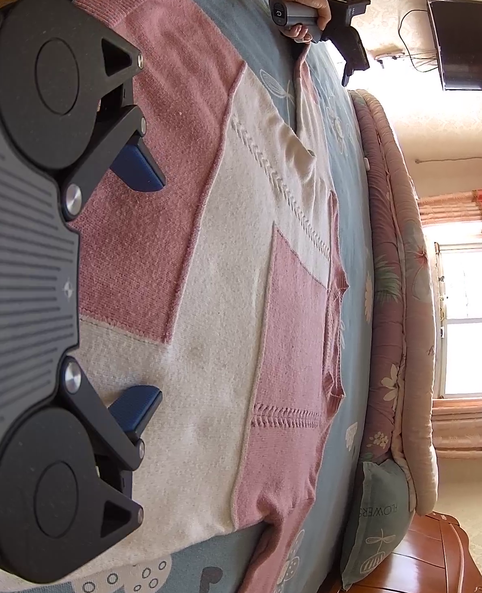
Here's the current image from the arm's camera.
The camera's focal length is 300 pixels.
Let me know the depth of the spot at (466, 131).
approximately 167.7 centimeters

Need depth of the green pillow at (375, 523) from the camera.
approximately 59.8 centimeters

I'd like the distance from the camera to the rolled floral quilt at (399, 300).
approximately 91.0 centimeters

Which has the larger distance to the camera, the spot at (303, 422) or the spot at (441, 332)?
the spot at (441, 332)

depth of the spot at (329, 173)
approximately 48.3 centimeters

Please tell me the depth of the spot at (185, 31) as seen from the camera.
approximately 18.0 centimeters

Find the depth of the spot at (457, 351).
approximately 204.9 centimeters

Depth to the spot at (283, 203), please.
approximately 30.5 centimeters

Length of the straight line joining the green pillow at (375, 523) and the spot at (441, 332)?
approximately 201.5 centimeters

